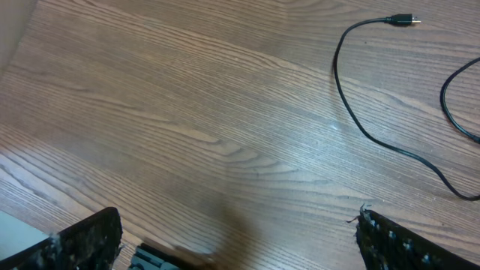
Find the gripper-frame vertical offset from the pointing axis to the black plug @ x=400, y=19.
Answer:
up by 6.8 centimetres
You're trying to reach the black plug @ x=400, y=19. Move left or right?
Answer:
right
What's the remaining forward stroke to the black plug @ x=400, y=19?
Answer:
35.2 centimetres
